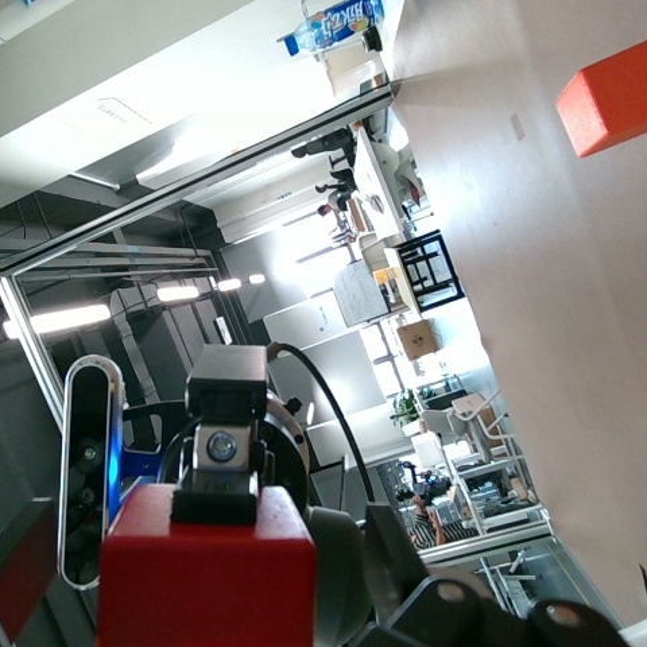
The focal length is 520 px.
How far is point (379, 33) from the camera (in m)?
1.168
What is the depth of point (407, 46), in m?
0.979
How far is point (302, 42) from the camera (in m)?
1.102
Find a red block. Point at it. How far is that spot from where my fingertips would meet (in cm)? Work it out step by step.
Where the fingertips would meet: at (215, 515), depth ≈ 16.4 cm
Red block: at (622, 95), depth ≈ 33.8 cm
Ahead = object depth - fingertip depth = 33.8 - 16.4 = 17.4 cm
Right of the fingertips ≈ 25.4 cm
Down from the fingertips ≈ -21.1 cm
Distance = sqrt(ahead^2 + right^2 + down^2) = sqrt(17.4^2 + 25.4^2 + (-21.1)^2) = 37.3 cm
